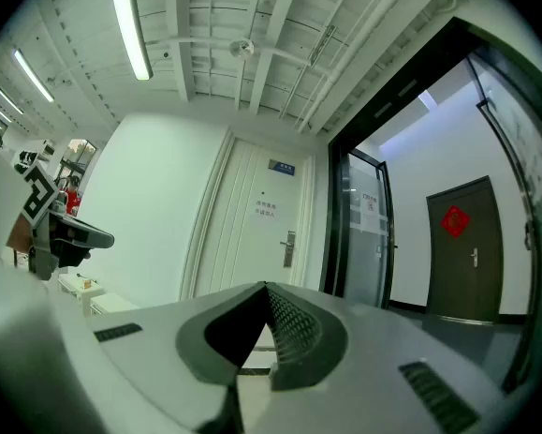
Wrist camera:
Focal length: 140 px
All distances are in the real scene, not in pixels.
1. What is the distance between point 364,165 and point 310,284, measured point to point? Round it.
about 152 cm
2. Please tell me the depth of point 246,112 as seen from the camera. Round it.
about 143 cm
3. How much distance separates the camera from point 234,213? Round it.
about 119 cm
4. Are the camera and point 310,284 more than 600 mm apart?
yes
